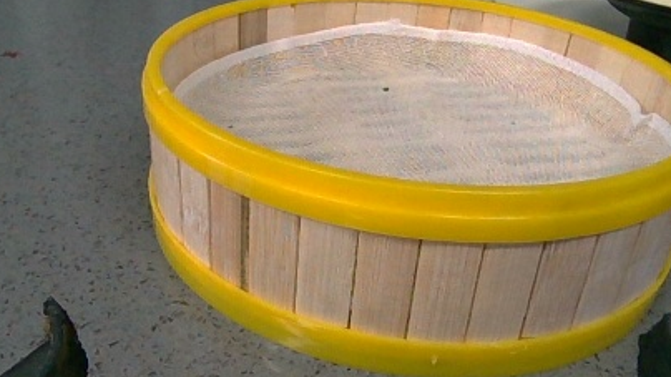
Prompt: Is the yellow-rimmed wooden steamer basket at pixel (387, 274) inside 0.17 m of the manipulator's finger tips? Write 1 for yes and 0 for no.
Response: 1

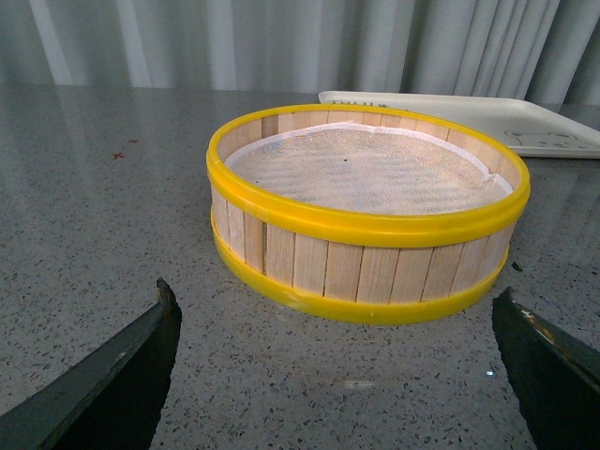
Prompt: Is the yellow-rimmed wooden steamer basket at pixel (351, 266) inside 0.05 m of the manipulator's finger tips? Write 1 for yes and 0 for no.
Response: 0

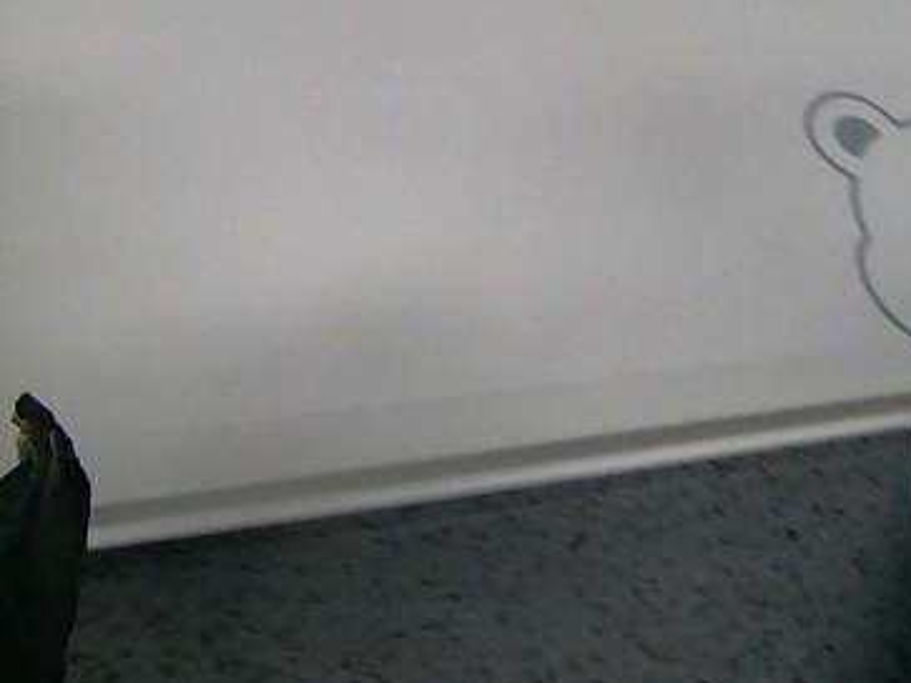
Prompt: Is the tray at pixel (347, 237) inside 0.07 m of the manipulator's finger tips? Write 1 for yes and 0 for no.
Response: 0

